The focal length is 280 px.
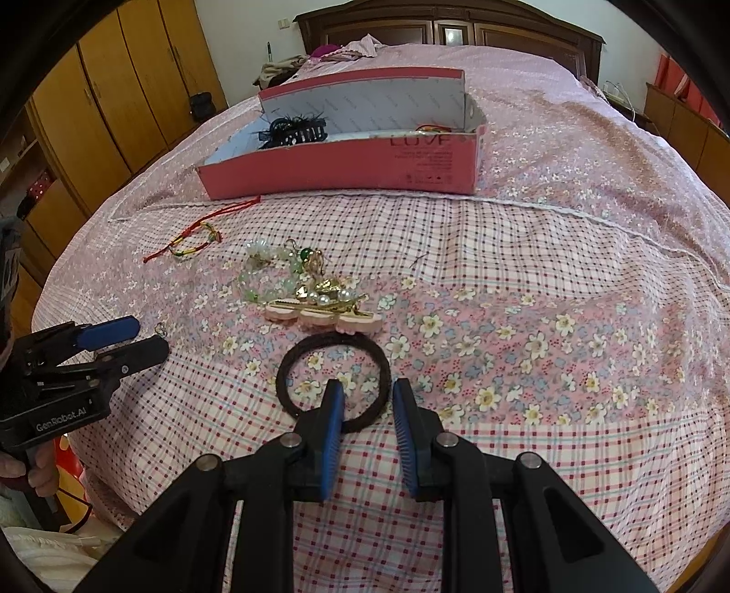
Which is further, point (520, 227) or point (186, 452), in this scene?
point (520, 227)

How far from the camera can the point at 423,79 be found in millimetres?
227

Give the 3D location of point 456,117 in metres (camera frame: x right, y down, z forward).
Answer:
(0.108, -0.239, 0.262)

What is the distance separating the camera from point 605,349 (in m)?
0.097

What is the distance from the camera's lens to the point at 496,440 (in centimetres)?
9.2

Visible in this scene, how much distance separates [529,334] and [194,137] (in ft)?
2.783

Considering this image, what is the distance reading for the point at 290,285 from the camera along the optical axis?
0.548 ft

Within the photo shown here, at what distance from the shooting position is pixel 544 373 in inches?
4.01

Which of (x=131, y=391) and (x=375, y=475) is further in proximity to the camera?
(x=131, y=391)

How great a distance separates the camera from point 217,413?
12.3 cm

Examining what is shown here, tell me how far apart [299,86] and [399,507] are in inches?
16.59

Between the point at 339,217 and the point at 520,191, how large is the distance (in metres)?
0.149

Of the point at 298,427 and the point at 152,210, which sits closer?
the point at 298,427

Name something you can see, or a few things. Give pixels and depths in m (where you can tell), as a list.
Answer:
- dark brown hair tie (384, 374)
- pink hair clip (320, 315): 0.140 m

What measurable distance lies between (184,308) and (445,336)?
0.578 feet

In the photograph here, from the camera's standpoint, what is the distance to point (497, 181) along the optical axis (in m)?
0.201

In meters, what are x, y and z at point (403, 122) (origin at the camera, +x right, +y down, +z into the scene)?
(0.047, -0.244, 0.288)

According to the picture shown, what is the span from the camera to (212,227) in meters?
0.224
